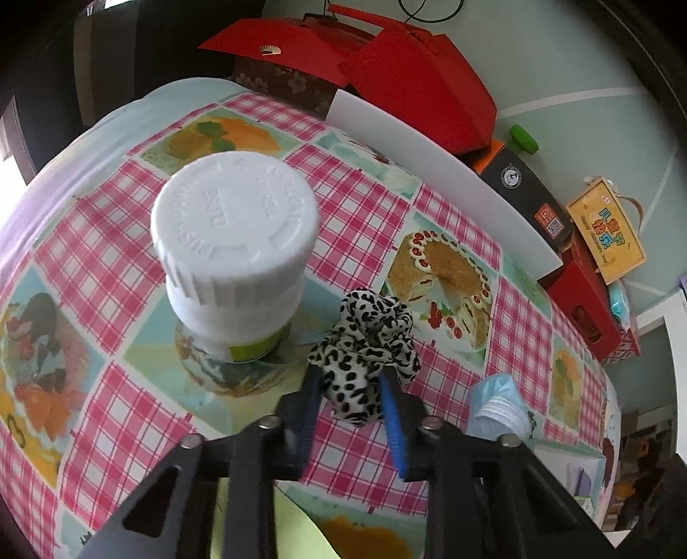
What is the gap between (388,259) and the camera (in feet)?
0.68

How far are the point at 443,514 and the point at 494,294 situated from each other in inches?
9.62

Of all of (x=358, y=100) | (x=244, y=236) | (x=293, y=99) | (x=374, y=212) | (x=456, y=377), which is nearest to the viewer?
(x=244, y=236)

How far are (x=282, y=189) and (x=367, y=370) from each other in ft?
0.27

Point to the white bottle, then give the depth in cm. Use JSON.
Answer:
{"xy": [234, 262], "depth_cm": 5.8}

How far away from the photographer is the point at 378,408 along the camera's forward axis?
113 mm

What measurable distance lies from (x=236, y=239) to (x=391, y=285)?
5.97 inches

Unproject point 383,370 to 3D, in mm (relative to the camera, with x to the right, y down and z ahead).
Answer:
(16, 30, 116)

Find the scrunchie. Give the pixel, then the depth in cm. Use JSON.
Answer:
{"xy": [365, 344], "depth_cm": 14.6}

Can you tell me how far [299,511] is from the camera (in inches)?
4.48

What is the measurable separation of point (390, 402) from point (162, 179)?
22.3 centimetres

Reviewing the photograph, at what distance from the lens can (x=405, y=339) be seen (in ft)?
0.52

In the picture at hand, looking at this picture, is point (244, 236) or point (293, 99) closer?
point (244, 236)

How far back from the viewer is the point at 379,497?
133 mm

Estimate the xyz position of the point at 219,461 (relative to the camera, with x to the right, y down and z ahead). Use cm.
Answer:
(-3.9, 4.8, 6.3)

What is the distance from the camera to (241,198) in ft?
0.21

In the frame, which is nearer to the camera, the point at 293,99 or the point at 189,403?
the point at 189,403

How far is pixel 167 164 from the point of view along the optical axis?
16.1 cm

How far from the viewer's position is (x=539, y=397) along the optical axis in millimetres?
220
